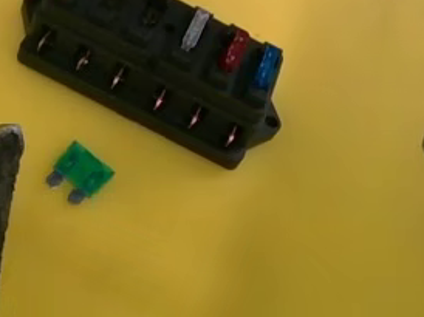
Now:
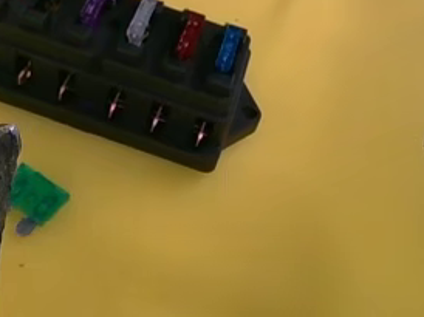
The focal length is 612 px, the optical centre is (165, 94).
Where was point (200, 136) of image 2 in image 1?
[231, 138]
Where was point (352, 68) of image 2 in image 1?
[354, 92]
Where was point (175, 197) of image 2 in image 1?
[203, 186]
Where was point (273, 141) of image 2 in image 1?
[289, 149]
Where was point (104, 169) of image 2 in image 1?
[143, 155]
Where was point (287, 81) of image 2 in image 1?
[300, 96]
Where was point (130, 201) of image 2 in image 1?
[165, 186]
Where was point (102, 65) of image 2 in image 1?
[157, 64]
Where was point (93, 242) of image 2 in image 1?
[134, 217]
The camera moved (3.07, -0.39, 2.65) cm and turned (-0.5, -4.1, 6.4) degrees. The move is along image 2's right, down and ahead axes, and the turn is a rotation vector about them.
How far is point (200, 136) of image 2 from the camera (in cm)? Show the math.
Same point in image 1: (231, 138)
Lens distortion: small
Corrected for the turn = (231, 138) rotated by (0.5, 4.1, -6.4) degrees = (280, 123)
Shift in x = 280 - 200 = 80 px
Pixels from centre = 280 - 165 = 115 px
Depth = (focal length * move right - pixels from centre * move ahead) / shift = (612 * 3.07 - 115 * 2.65) / 80 = (1878.84 - 304.75) / 80 = 1574.09 / 80 = 19.7 cm
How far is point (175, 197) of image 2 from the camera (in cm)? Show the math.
Same point in image 1: (203, 186)
Lens distortion: small
Corrected for the turn = (203, 186) rotated by (0.5, 4.1, -6.4) degrees = (257, 174)
Shift in x = 257 - 175 = 82 px
Pixels from centre = 257 - 165 = 92 px
Depth = (focal length * move right - pixels from centre * move ahead) / shift = (612 * 3.07 - 92 * 2.65) / 82 = (1878.84 - 243.8) / 82 = 1635.04 / 82 = 19.9 cm
